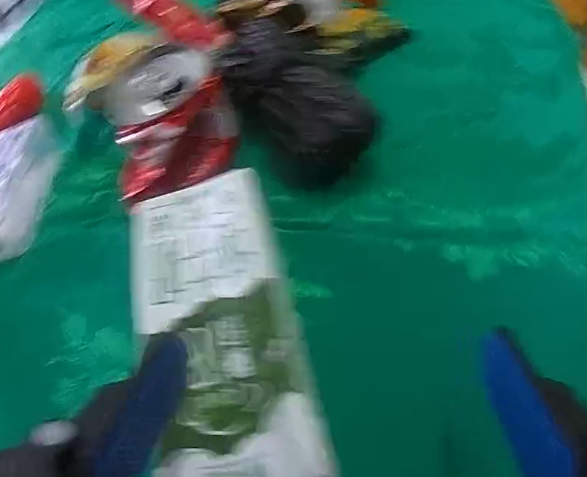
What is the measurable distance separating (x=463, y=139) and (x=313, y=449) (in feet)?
0.55

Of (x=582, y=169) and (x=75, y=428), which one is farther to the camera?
(x=582, y=169)

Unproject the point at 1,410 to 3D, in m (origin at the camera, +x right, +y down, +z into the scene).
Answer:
(-0.140, 0.082, 0.175)

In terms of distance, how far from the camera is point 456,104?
232 millimetres

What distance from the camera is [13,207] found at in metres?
0.23

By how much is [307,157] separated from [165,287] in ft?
0.28

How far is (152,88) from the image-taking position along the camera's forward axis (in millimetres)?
211

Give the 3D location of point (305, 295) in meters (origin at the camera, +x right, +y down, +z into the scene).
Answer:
(0.005, 0.022, 0.182)

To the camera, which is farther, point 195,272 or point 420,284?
point 420,284

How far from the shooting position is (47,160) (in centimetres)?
26.8

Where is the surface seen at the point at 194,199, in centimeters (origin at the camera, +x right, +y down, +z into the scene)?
(-3.8, -1.5, 17.3)

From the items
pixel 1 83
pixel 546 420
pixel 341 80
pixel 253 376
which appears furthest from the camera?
pixel 1 83

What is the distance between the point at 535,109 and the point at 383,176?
0.10m

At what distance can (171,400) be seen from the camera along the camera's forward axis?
4.16 inches

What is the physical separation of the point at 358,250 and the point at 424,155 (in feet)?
0.21

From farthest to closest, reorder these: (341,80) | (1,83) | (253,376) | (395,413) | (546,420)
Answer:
(1,83), (341,80), (395,413), (253,376), (546,420)

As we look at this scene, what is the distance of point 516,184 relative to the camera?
188mm

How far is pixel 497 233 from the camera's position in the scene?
17.6 cm

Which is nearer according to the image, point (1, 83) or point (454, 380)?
point (454, 380)

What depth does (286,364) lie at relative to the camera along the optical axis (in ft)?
0.41

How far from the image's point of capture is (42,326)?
0.20m

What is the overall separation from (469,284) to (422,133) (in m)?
0.09

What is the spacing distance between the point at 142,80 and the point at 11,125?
176 millimetres
